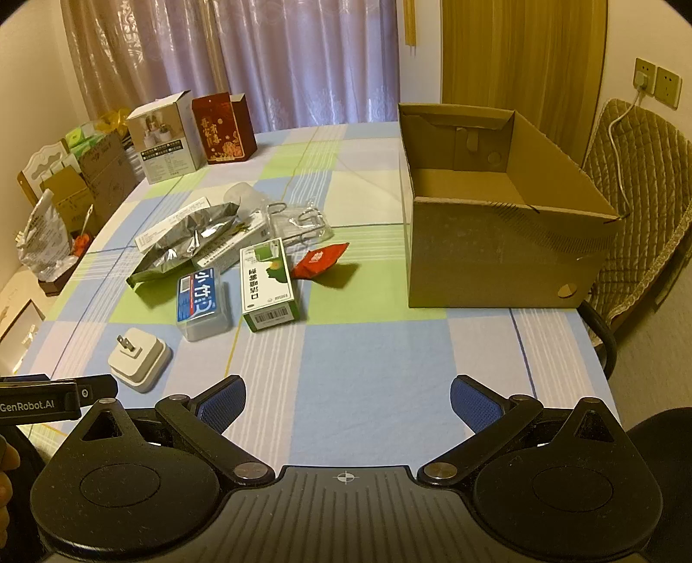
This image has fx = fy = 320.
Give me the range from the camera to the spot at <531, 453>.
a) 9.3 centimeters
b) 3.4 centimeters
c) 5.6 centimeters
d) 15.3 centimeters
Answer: c
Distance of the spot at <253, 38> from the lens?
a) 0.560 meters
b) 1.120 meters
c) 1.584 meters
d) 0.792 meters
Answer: b
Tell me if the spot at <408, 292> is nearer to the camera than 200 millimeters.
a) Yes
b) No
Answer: b
